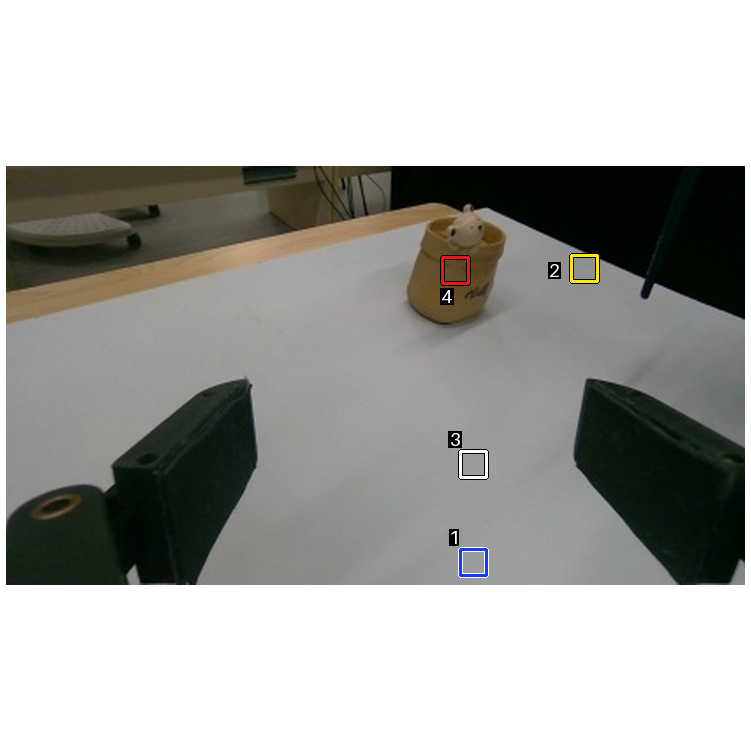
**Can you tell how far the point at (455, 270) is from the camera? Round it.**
About 33 cm

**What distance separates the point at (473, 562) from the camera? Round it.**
About 20 cm

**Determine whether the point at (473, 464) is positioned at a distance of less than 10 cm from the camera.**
No

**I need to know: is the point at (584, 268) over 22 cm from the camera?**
Yes

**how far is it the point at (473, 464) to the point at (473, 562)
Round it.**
About 6 cm

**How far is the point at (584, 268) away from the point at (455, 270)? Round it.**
About 25 cm

